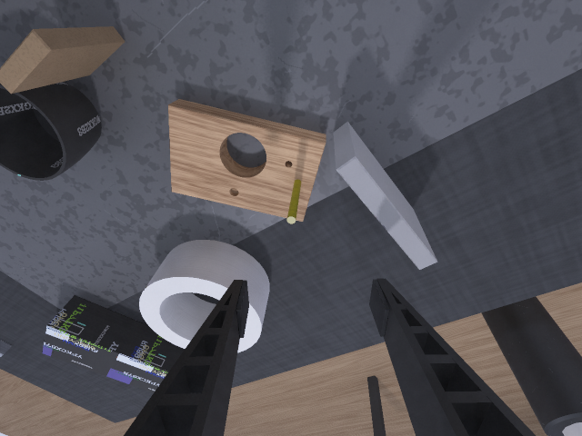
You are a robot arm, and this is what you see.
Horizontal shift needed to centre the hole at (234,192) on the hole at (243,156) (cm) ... 3 centimeters
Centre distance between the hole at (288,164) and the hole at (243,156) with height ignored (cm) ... 3 centimeters
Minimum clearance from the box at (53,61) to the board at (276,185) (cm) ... 4 centimeters
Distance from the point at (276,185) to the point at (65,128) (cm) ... 14 centimeters
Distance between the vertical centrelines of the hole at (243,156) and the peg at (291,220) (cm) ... 4 centimeters
